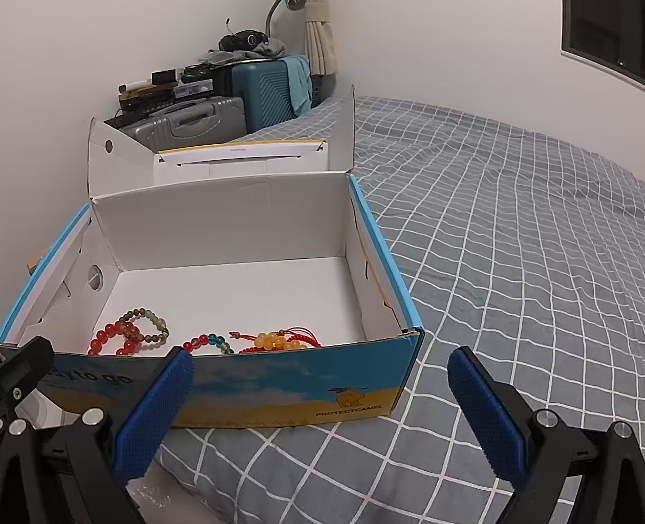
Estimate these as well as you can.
distance from camera to point (373, 91): 1232 millimetres.
the grey checked cover at (545, 263) camera depth: 426 millimetres.
point (483, 389) observed depth: 79 millimetres.
point (473, 95) camera depth: 1019 millimetres.
point (366, 235) z distance from camera: 284 millimetres.
estimated depth of point (435, 97): 1111 millimetres.
